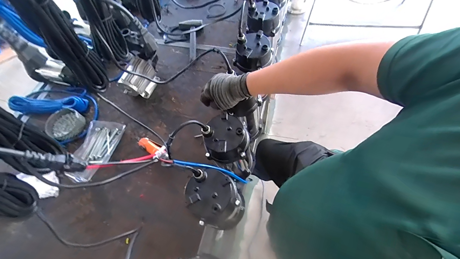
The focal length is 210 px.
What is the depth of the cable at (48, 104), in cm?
92.8
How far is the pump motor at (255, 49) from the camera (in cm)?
70.2
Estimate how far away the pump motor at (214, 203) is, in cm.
50.1
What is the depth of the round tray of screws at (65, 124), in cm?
87.9
